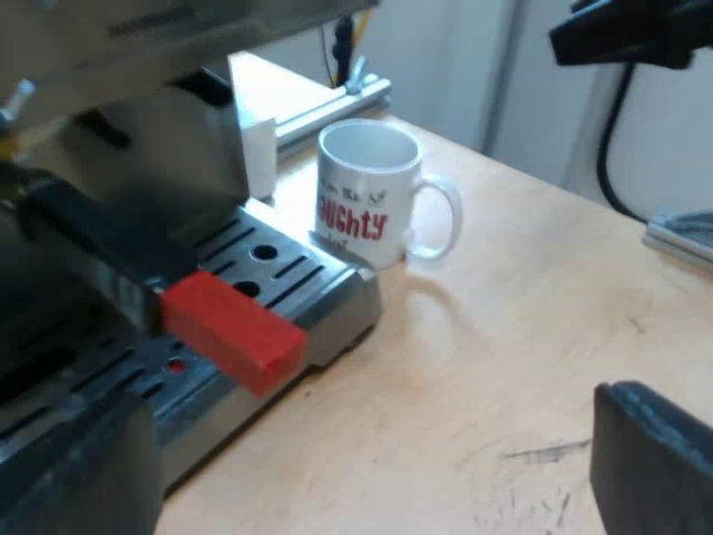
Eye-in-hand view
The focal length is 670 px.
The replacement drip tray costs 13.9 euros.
Prompt: Based on this photo, what's the distance between the spot at pixel <283, 433> and the white mug at <368, 196>?
Response: 18.6 cm.

Prompt: Measure the spot at pixel <135, 40> to the spot at pixel <694, 133>, straight line.
Response: 137.1 cm.

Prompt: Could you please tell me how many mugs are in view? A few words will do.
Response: Just one mug.

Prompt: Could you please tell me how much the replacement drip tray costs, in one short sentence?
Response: The replacement drip tray costs 13.9 euros.

Prompt: Camera distance of the spot at pixel <176, 342>?
Response: 39.3 cm.

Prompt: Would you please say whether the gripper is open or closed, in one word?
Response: Open

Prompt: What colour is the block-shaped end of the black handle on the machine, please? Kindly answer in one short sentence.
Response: The end of the handle is red.

